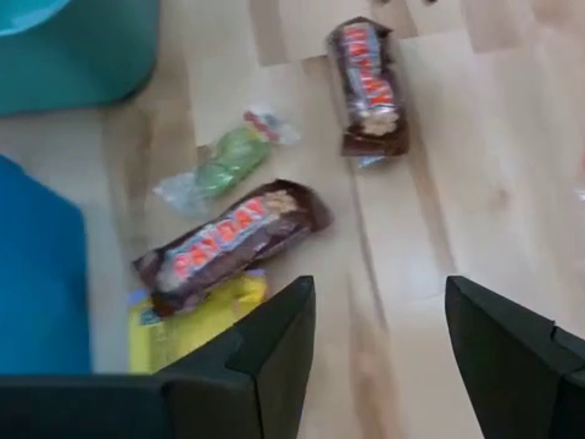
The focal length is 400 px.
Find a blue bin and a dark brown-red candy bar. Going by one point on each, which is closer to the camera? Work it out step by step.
Blue bin: pixel (18, 224), depth ≈ 17.0 cm
Dark brown-red candy bar: pixel (278, 214), depth ≈ 19.8 cm
Compare the depths: 17.0 < 19.8
Answer: blue bin
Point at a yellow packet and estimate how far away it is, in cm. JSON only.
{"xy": [162, 339], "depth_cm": 19.8}
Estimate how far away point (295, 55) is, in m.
0.242
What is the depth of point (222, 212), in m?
0.221
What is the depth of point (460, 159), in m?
0.223
